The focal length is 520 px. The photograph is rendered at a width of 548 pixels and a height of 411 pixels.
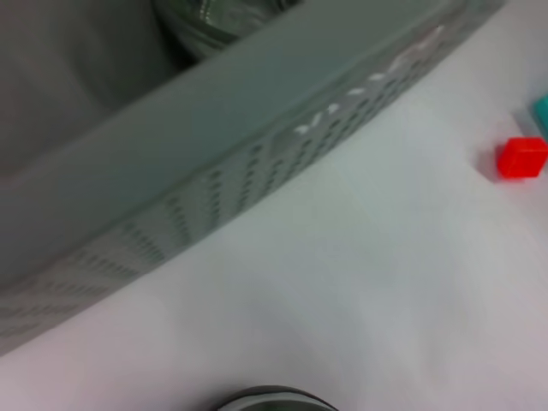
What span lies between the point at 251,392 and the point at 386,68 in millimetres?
141

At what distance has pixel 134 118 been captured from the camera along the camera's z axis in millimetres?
61

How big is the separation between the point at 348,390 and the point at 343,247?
0.058 metres

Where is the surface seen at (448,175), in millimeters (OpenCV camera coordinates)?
(80, -15, 233)

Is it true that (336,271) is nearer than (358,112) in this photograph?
No

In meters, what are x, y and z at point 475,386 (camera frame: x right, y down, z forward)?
(0.086, 0.074, 0.219)

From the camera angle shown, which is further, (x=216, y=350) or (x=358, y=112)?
(x=216, y=350)

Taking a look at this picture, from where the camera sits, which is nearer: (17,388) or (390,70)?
(390,70)

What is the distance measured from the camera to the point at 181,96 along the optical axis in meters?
0.062

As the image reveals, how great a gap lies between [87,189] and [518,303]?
0.216 meters

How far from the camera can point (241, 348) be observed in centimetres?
21.0

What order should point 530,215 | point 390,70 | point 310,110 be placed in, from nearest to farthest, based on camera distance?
1. point 310,110
2. point 390,70
3. point 530,215

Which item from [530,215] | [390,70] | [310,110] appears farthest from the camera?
[530,215]

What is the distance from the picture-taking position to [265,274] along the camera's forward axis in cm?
21.6

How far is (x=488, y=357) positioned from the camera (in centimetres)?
22.2

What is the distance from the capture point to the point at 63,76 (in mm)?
215

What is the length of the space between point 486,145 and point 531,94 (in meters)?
0.034

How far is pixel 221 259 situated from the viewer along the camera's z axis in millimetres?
215

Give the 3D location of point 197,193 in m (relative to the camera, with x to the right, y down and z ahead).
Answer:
(-0.015, -0.003, 0.109)

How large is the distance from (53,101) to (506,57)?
0.203 m

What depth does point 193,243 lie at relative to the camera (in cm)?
19.9

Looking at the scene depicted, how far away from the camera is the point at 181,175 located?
6.2 cm
